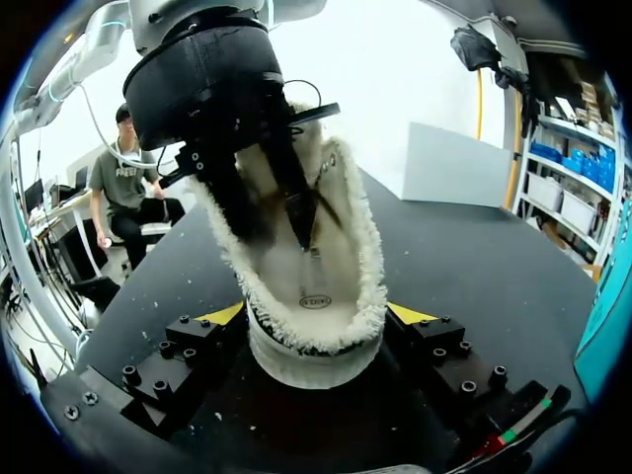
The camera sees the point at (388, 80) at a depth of 1198 millimeters.
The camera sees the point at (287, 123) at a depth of 120 millimeters.
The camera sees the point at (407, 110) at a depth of 1311 millimeters.
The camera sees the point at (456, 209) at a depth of 320 millimeters.
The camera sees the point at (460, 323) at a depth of 113 millimeters.
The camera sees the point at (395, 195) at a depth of 369 millimeters.
